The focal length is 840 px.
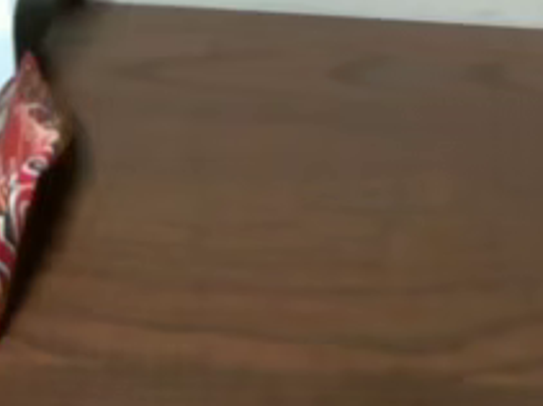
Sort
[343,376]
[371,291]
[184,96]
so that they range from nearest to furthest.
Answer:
[343,376] < [371,291] < [184,96]

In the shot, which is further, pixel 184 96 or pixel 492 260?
pixel 184 96

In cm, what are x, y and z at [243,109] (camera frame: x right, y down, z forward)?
(-1.5, -5.6, 49.3)

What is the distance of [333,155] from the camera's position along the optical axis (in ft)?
1.480

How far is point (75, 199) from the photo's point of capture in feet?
1.378

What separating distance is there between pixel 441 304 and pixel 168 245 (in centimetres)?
12.6

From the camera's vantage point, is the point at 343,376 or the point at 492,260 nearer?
the point at 343,376

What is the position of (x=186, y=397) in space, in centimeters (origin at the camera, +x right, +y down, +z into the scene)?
(-3.0, 7.0, 31.7)

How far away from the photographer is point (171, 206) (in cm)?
41.4

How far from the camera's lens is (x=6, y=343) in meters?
0.341

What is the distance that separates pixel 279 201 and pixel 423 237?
0.242 ft

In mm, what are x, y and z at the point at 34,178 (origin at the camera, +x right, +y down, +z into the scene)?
(-100, -11, 373)

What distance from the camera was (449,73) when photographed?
53.4 cm

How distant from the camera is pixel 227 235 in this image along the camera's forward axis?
396mm

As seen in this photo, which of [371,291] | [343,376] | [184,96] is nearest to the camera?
[343,376]

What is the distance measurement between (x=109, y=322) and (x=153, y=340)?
0.070ft

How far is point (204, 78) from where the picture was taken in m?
0.523

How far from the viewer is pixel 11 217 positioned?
1.149 ft

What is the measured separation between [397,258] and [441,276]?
0.022 metres

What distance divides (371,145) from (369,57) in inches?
4.36

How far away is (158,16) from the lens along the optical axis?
1.969 feet

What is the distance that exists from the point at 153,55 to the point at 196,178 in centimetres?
14.9
